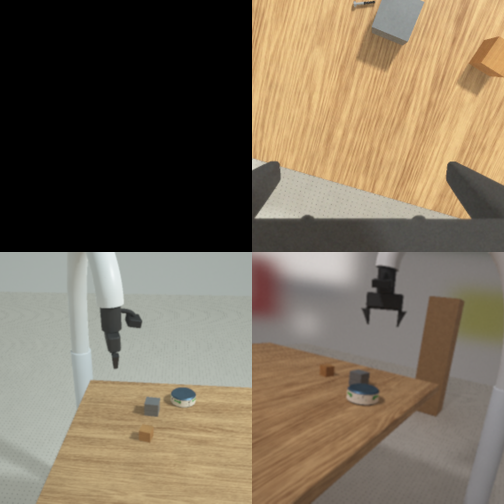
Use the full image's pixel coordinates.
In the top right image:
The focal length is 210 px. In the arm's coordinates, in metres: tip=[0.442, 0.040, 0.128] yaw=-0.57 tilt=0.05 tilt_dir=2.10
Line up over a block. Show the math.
Block: pixel (396, 16)
Spot straight below the gripper: (370, 108)
Error right in the picture ≈ 0.030 m
Error up in the picture ≈ 0.117 m
Picture right, in the arm's axes = (cos(yaw), sin(yaw)) = (cos(-0.57), sin(-0.57)) = (0.842, -0.540)
Picture up, in the arm's axes = (-sin(yaw), cos(yaw)) = (0.540, 0.842)
Move = error right · picture right + error up · picture up = 0.030 · (0.842, -0.540) + 0.117 · (0.540, 0.842) = (0.088, 0.082) m
Goal = tip + move = (0.442, 0.040) + (0.088, 0.082) = (0.530, 0.122) m
Length of the move = √(0.088² + 0.082²) = 0.120 m
Lined up before the move (within 0.02 m)? 0.120 ≥ 0.02, so no
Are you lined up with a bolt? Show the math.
Bolt: pixel (362, 2)
Spot straight below the gripper: (370, 108)
Error right in the picture ≈ -0.011 m
Error up in the picture ≈ 0.141 m
Picture right, in the arm's axes = (cos(yaw), sin(yaw)) = (cos(-0.57), sin(-0.57)) = (0.842, -0.540)
Picture up, in the arm's axes = (-sin(yaw), cos(yaw)) = (0.540, 0.842)
Move = error right · picture right + error up · picture up = -0.011 · (0.842, -0.540) + 0.141 · (0.540, 0.842) = (0.067, 0.125) m
Goal = tip + move = (0.442, 0.040) + (0.067, 0.125) = (0.509, 0.165) m
Length of the move = √(0.067² + 0.125²) = 0.142 m
Lined up (within 0.02 m)? 0.142 ≥ 0.02, so no
